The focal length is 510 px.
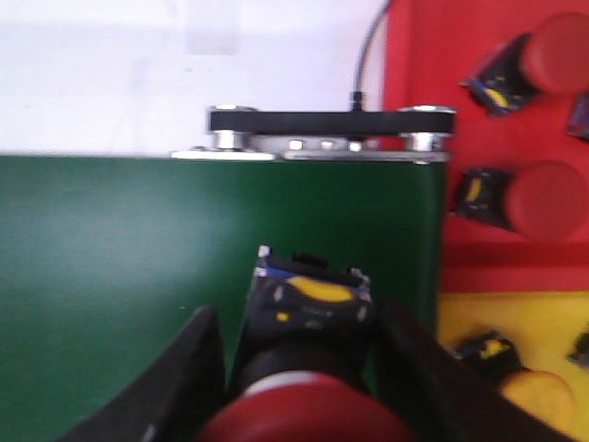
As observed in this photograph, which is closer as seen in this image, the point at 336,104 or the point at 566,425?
the point at 566,425

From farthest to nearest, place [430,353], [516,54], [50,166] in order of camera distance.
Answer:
[516,54]
[50,166]
[430,353]

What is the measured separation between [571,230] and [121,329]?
0.681ft

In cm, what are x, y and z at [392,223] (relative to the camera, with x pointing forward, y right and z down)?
(23.8, 4.6, 0.1)

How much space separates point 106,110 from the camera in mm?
294

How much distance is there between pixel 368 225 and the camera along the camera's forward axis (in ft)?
0.778

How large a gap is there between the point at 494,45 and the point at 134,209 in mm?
227

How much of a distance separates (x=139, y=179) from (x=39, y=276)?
0.061 metres

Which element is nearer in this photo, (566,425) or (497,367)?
(566,425)

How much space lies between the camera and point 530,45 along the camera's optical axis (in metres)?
0.231

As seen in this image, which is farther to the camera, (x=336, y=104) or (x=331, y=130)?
(x=336, y=104)

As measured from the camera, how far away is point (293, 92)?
0.301 metres

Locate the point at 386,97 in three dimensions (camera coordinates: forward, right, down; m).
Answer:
(0.272, 0.049, -0.066)

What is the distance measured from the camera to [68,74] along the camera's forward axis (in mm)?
292

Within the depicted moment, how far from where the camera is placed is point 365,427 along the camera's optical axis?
0.249 feet

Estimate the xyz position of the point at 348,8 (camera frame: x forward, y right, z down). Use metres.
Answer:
(0.302, 0.032, -0.126)

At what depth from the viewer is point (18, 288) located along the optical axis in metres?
0.227

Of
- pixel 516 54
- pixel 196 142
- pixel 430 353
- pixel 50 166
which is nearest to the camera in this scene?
pixel 430 353

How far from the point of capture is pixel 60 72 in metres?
0.292

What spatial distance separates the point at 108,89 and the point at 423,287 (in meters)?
0.205

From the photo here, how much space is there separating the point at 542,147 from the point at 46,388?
294mm

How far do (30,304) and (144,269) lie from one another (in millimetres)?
50

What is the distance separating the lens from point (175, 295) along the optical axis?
233mm
